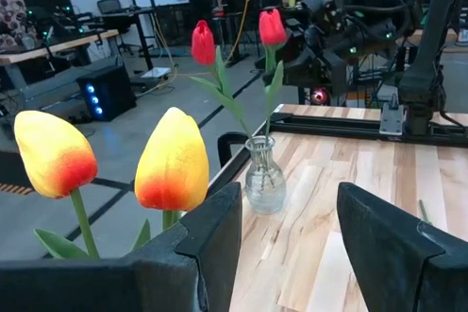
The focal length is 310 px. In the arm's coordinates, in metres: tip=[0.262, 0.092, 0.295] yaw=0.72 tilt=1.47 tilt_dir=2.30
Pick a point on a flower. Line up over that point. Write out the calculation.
Flower: pixel (56, 151)
Where the gripper would land: below the picture
Error right in the picture ≈ -0.107 m
Error up in the picture ≈ 0.037 m
Picture right, in the arm's axes = (cos(yaw), sin(yaw)) = (cos(0.72), sin(0.72)) = (0.752, 0.659)
Picture up, in the arm's axes = (-sin(yaw), cos(yaw)) = (-0.659, 0.752)
Move = error right × picture right + error up × picture up = -0.107 × (0.752, 0.659) + 0.037 × (-0.659, 0.752) = (-0.105, -0.043) m
Target = tip + move = (0.262, 0.092) + (-0.105, -0.043) = (0.157, 0.049) m
Length of the move = √((-0.105)² + (-0.043)²) = 0.113 m
Lined up before the move (within 0.02 m)? 0.113 ≥ 0.02, so no
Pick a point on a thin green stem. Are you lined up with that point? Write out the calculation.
Thin green stem: pixel (75, 194)
Where the gripper would land: below the picture
Error right in the picture ≈ -0.106 m
Error up in the picture ≈ 0.036 m
Picture right, in the arm's axes = (cos(yaw), sin(yaw)) = (cos(0.72), sin(0.72)) = (0.752, 0.659)
Picture up, in the arm's axes = (-sin(yaw), cos(yaw)) = (-0.659, 0.752)
Move = error right × picture right + error up × picture up = -0.106 × (0.752, 0.659) + 0.036 × (-0.659, 0.752) = (-0.103, -0.043) m
Target = tip + move = (0.262, 0.092) + (-0.103, -0.043) = (0.159, 0.049) m
Length of the move = √((-0.103)² + (-0.043)²) = 0.112 m
Lined up (within 0.02 m)? 0.112 ≥ 0.02, so no
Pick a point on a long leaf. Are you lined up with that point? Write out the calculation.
Long leaf: pixel (272, 90)
Where the gripper would land: below the picture
Error right in the picture ≈ -0.001 m
Error up in the picture ≈ 0.335 m
Picture right, in the arm's axes = (cos(yaw), sin(yaw)) = (cos(0.72), sin(0.72)) = (0.752, 0.659)
Picture up, in the arm's axes = (-sin(yaw), cos(yaw)) = (-0.659, 0.752)
Move = error right × picture right + error up × picture up = -0.001 × (0.752, 0.659) + 0.335 × (-0.659, 0.752) = (-0.222, 0.251) m
Target = tip + move = (0.262, 0.092) + (-0.222, 0.251) = (0.040, 0.343) m
Length of the move = √((-0.222)² + 0.251²) = 0.335 m
Lined up (within 0.02 m)? 0.335 ≥ 0.02, so no
